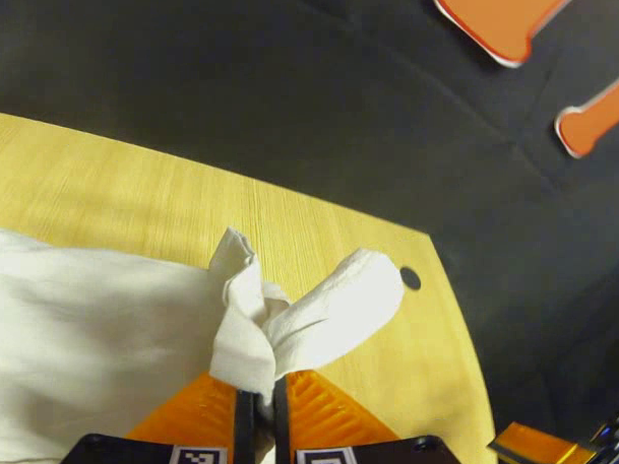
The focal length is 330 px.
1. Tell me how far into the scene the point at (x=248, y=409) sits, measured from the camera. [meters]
around 0.090 meters
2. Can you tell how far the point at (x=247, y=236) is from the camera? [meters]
around 0.460 meters
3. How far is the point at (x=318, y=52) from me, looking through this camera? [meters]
around 0.305 meters
